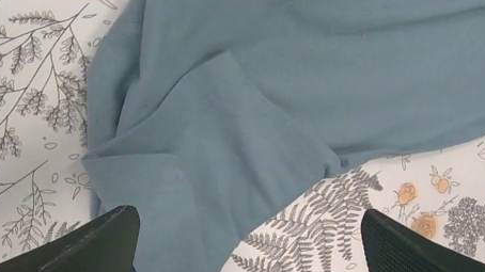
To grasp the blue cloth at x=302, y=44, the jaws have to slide right.
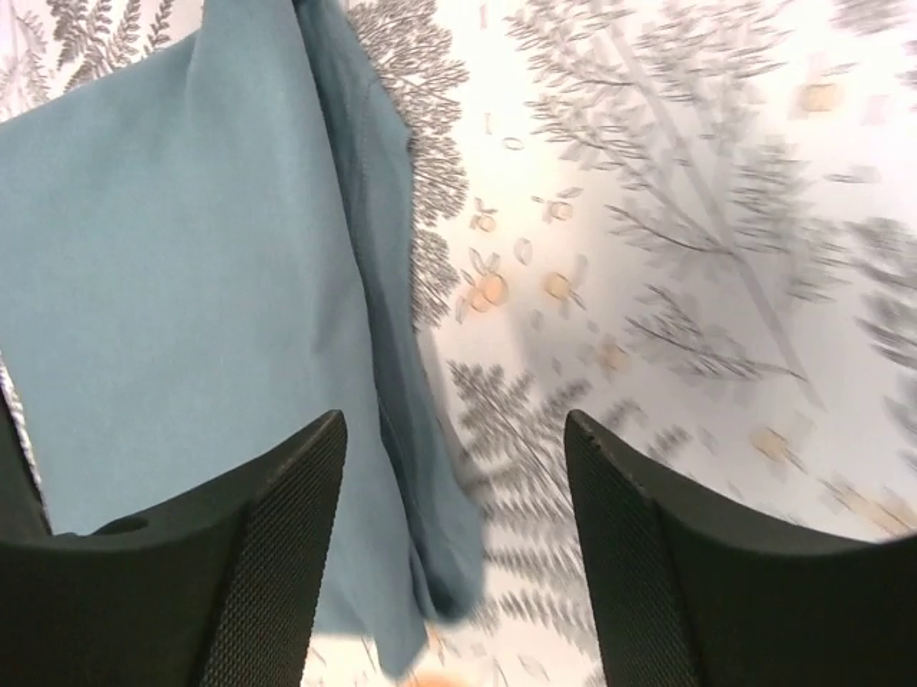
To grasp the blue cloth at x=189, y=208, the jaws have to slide left.
